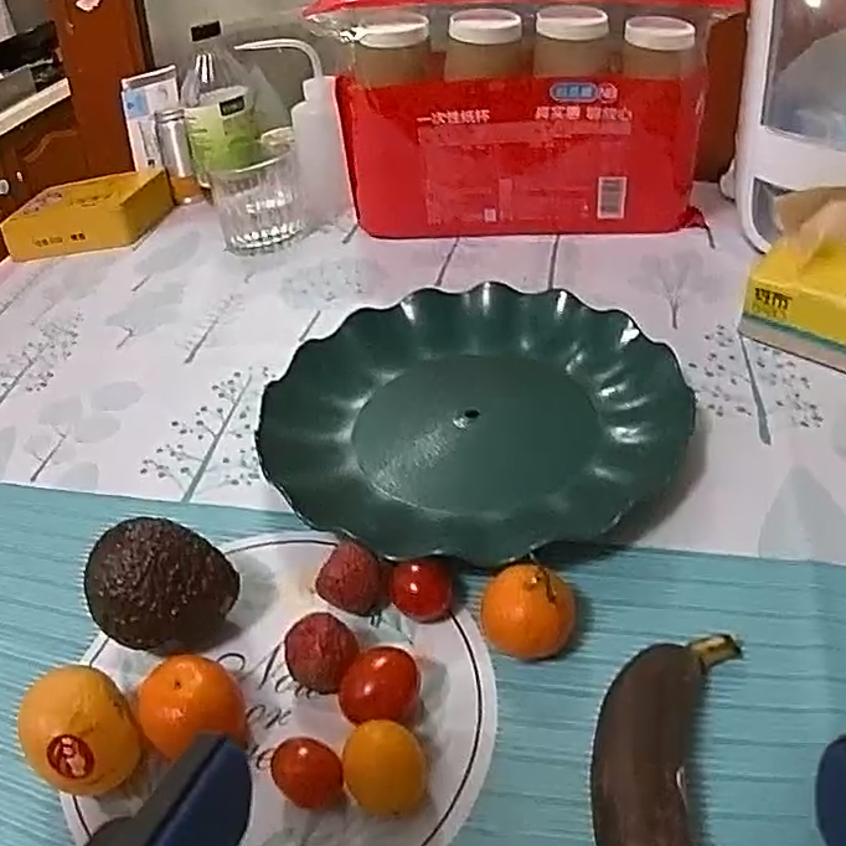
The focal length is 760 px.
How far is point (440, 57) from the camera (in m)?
0.493
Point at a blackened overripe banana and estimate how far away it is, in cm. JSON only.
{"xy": [643, 741], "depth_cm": 26.5}
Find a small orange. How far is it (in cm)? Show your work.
Location: (526, 607)
Opposite edges: (482, 597), (573, 627)
Span in the image = sqrt((573 - 482)**2 + (627 - 597)**2) = 96 px
Real span ~ 4.0 cm
Depth = focal length * real span / span in the image = 760 * 4.0 / 96 = 31.7 cm
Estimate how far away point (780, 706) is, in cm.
30.8
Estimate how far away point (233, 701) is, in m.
0.284
